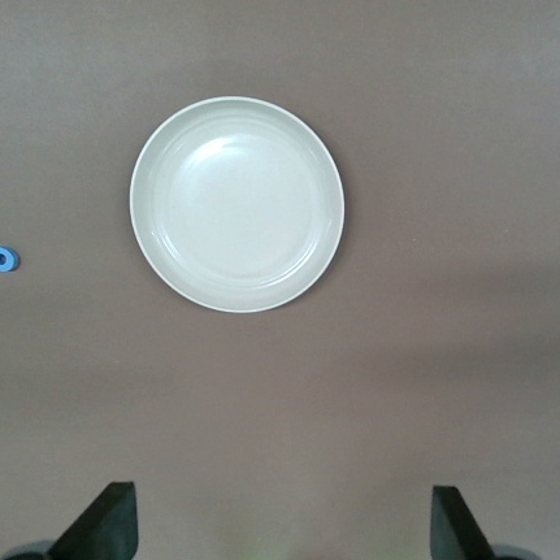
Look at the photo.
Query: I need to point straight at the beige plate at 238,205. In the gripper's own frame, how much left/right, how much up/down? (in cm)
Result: 6.7 centimeters to the left, 12.6 centimeters up
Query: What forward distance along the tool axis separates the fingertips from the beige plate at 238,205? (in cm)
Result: 34.1 centimeters
